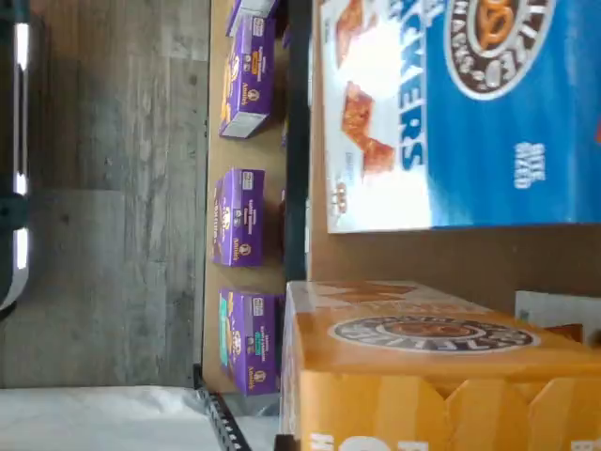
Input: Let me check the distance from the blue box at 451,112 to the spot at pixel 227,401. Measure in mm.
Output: around 884 millimeters
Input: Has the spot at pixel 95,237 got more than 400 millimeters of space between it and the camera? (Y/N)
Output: Y
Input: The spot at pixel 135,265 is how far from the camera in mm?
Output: around 1020 millimeters
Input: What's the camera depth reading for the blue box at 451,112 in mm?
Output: around 209 millimeters
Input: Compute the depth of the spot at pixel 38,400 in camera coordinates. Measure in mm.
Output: around 934 millimeters
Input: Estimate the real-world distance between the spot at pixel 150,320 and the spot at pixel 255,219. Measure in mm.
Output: around 356 millimeters
